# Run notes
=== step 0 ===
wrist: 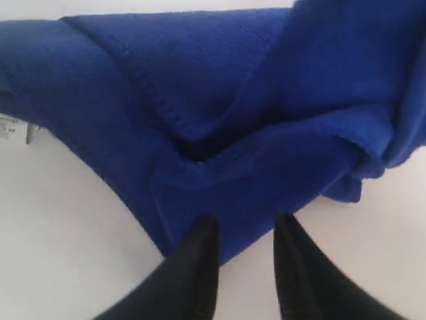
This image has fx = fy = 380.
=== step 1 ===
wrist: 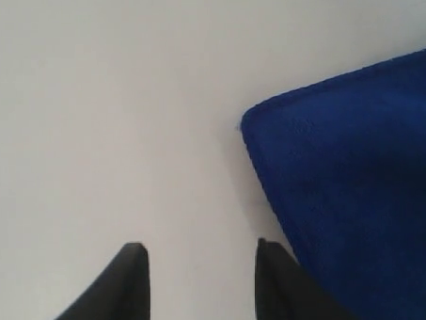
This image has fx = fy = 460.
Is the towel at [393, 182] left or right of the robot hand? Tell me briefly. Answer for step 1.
Hmm, right.
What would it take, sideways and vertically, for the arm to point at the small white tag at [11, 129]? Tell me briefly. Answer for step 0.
Go 4.7 in to the left and 0.3 in up.
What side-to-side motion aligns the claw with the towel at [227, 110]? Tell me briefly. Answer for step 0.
Just about 0.3 in to the left.
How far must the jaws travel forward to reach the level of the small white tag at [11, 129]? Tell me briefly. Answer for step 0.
3.4 in in the pointing direction.
